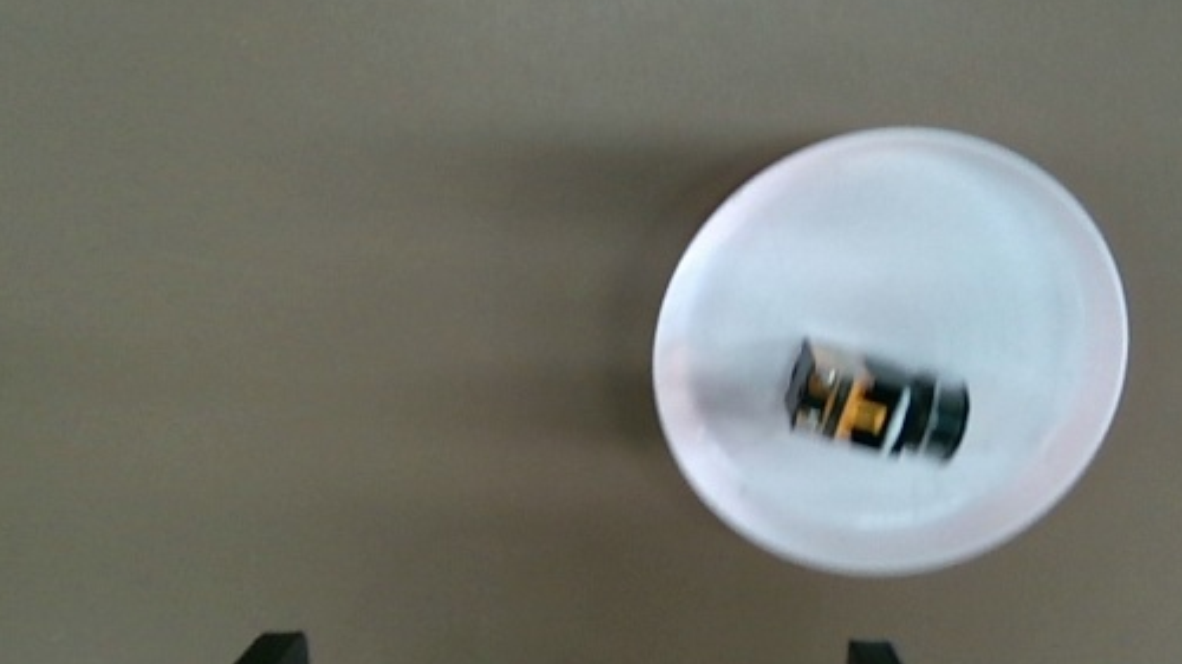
(1) Quick check: the white plate at column 920, row 249 wider than 3 inches?
Solution: Yes.
